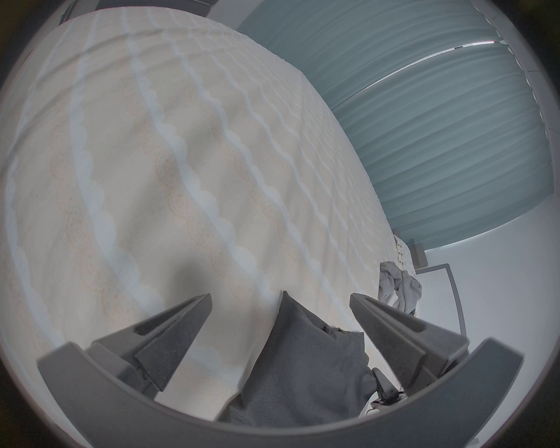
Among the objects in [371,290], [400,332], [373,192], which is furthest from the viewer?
[373,192]

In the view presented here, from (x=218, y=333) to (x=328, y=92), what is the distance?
65.28 inches

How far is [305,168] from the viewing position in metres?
0.257

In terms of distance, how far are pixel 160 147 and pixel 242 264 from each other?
122mm

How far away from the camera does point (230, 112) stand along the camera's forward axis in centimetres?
16.5

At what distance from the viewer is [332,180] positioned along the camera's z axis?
0.334 meters

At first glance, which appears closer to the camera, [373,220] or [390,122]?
[373,220]

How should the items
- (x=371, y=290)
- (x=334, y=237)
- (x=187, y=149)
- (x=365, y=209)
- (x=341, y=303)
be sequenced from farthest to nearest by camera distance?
(x=365, y=209)
(x=371, y=290)
(x=334, y=237)
(x=341, y=303)
(x=187, y=149)

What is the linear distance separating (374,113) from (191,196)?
152.3 centimetres

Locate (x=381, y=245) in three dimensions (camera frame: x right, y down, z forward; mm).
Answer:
(418, 86, 543)

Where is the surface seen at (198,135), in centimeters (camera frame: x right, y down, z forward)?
(-8.0, -8.8, 12.5)

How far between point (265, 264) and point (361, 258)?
28.7 centimetres

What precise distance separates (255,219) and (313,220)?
105 millimetres

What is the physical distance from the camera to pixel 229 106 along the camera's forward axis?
6.55 inches

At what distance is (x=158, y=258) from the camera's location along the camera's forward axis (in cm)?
8.2

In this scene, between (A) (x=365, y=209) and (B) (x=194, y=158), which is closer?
(B) (x=194, y=158)

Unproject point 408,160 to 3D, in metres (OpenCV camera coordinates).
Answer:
(1.121, -0.551, 0.993)

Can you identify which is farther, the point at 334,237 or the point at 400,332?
the point at 334,237

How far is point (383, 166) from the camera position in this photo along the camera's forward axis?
3.732 ft

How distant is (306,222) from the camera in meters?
0.209

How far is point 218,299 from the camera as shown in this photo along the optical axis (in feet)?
0.334

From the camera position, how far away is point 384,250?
0.585 meters

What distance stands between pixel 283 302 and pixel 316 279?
0.222 feet
